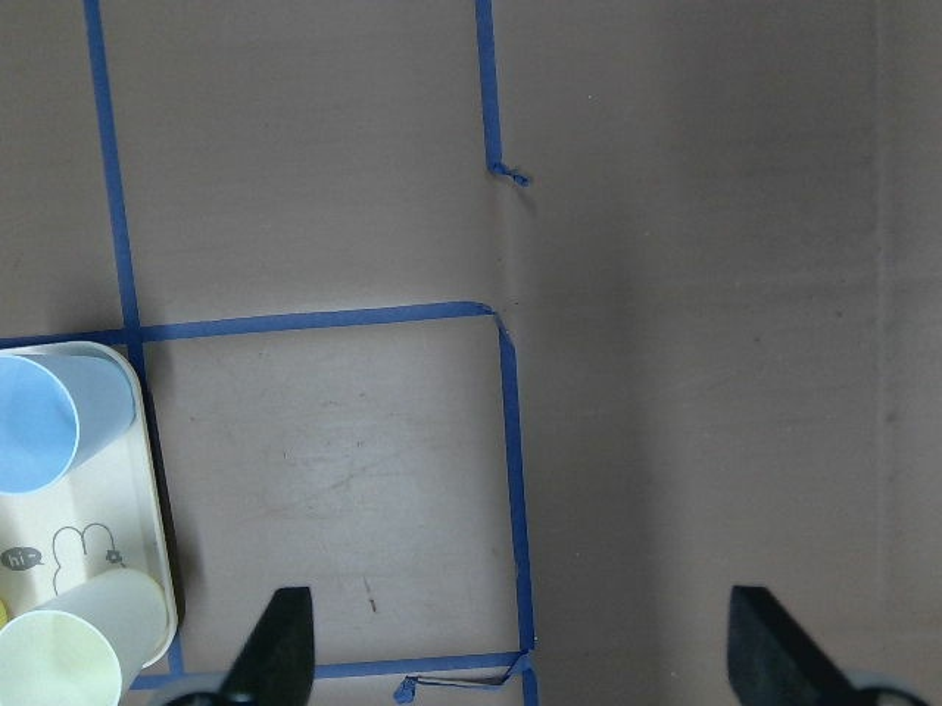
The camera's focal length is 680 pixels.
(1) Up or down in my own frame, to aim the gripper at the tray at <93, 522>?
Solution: down
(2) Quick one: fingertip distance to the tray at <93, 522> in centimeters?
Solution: approximately 40.2 centimetres
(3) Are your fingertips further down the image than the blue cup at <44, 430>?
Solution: yes
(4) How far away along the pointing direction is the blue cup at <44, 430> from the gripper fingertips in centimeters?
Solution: approximately 26.7 centimetres
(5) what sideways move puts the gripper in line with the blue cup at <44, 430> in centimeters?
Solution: 28.3 centimetres to the left
